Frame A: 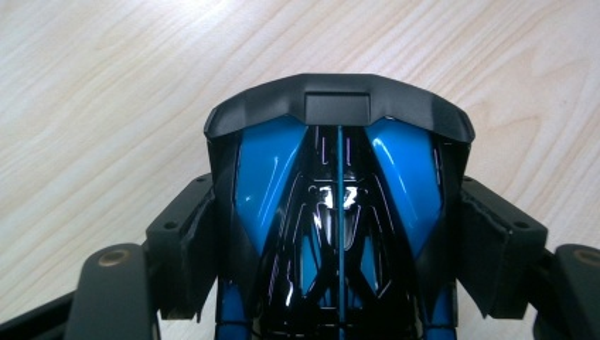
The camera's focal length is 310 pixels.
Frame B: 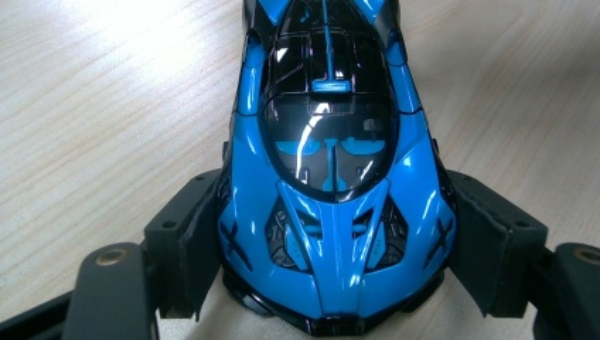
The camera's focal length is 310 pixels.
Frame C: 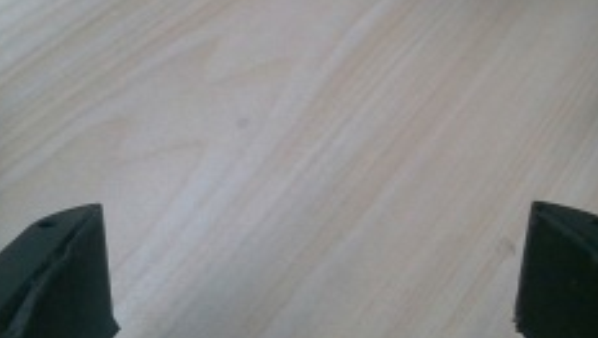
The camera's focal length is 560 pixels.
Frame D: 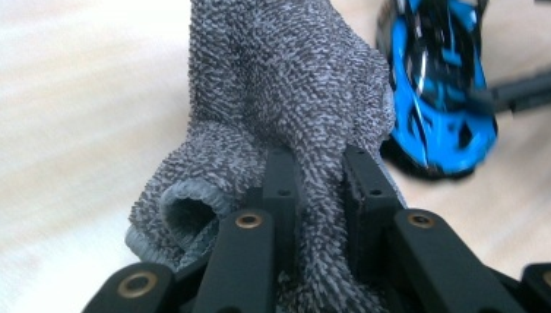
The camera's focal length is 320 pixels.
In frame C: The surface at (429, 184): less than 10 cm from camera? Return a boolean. False
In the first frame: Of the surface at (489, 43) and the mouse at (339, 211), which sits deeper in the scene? The surface at (489, 43) is further away.
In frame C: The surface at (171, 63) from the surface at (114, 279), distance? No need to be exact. Estimated: 7 cm.
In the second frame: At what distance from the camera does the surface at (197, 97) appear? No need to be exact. Approximately 14 cm.
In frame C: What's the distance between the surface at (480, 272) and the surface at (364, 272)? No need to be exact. Estimated: 3 cm.
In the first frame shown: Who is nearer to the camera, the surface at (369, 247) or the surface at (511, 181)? The surface at (369, 247).
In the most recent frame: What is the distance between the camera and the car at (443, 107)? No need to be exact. Around 17 cm.
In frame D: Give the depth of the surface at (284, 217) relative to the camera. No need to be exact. Its depth is about 7 cm.
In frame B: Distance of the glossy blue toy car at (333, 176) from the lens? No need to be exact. The glossy blue toy car at (333, 176) sits about 8 cm away.
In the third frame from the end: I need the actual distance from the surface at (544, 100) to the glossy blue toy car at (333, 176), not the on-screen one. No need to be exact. They're about 12 cm apart.
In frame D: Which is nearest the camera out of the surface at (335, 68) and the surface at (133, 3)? Should be the surface at (335, 68).
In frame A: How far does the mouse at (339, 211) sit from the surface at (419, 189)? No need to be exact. Around 2 cm.
